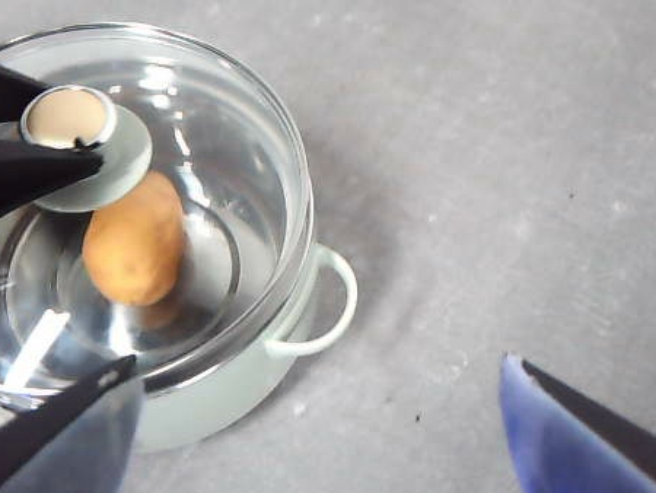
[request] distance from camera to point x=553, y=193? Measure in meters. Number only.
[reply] 0.568
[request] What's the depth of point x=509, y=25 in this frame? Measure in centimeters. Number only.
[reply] 65.3
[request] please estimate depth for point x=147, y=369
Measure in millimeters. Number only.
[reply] 418
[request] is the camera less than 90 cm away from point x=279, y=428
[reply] Yes
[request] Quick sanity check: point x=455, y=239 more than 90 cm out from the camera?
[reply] No
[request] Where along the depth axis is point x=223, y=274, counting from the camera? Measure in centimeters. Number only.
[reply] 48.1
